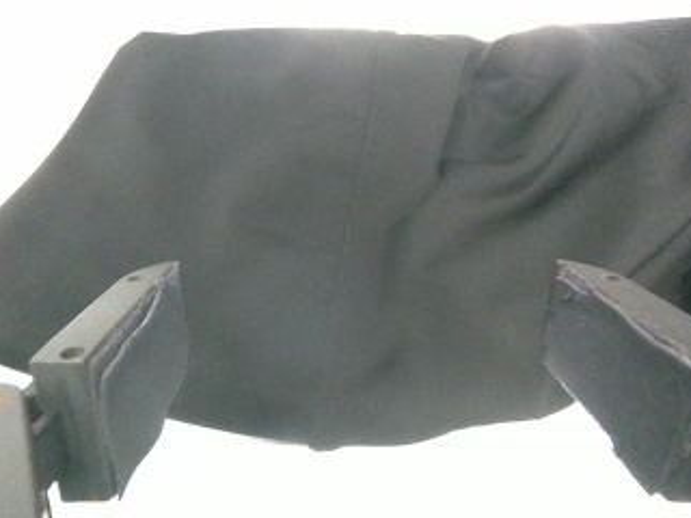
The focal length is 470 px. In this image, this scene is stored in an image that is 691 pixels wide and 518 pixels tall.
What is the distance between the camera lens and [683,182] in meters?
0.210

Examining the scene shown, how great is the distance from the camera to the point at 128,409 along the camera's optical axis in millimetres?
72

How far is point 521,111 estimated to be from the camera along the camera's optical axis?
20.8cm

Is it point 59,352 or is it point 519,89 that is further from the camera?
point 519,89

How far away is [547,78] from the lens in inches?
8.31

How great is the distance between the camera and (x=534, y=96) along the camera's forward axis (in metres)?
0.209

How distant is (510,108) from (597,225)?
6.1 centimetres

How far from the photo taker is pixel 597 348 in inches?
3.11

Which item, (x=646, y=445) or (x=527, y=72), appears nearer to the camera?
(x=646, y=445)

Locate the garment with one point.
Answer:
(346,236)

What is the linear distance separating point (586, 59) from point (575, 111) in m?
0.026

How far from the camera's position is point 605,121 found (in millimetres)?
211

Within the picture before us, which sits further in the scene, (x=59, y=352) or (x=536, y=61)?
(x=536, y=61)

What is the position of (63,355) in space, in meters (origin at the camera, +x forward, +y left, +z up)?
(0.064, 0.040, -0.014)

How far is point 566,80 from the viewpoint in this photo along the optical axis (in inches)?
8.43

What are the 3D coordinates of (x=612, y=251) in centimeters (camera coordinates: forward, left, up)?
(19.5, -10.7, 0.3)
